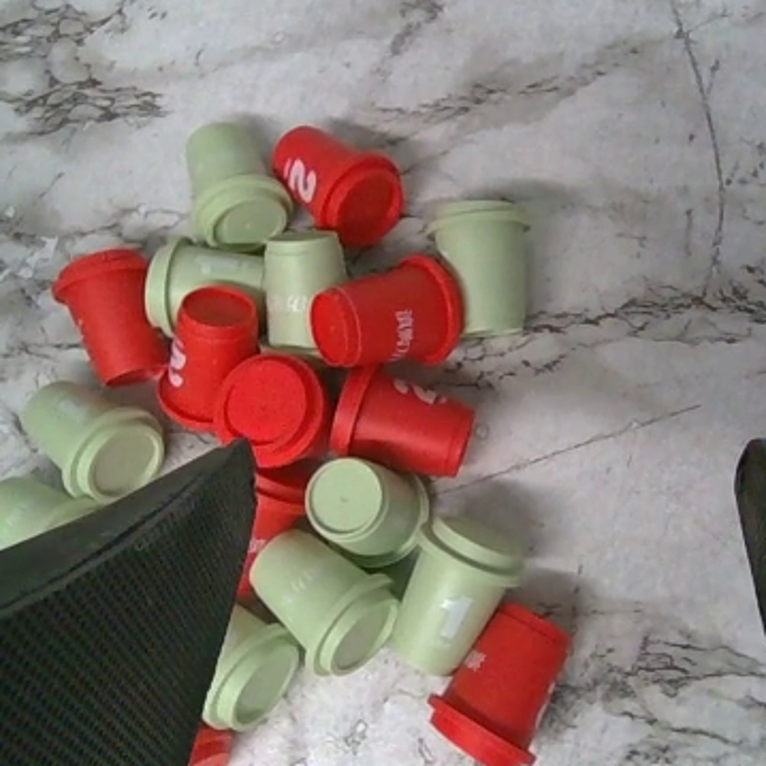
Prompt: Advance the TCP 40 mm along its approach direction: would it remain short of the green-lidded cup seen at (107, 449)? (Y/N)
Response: Y

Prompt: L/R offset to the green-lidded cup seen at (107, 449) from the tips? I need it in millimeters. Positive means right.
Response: -128

